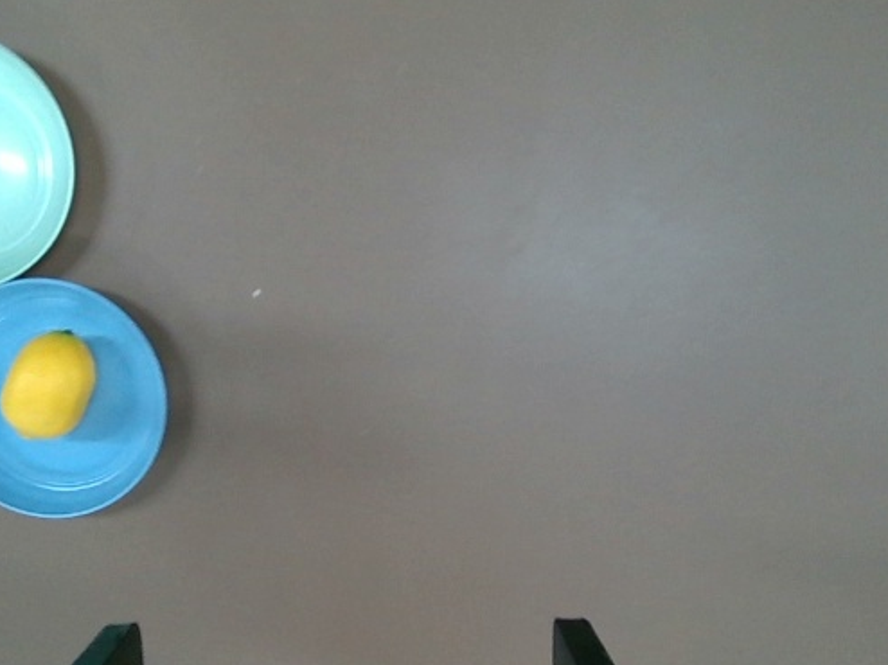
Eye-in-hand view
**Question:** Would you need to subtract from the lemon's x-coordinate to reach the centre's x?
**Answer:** no

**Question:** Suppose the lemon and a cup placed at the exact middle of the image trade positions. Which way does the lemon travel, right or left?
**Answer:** right

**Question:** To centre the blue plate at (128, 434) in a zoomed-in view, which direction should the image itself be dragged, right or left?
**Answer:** right

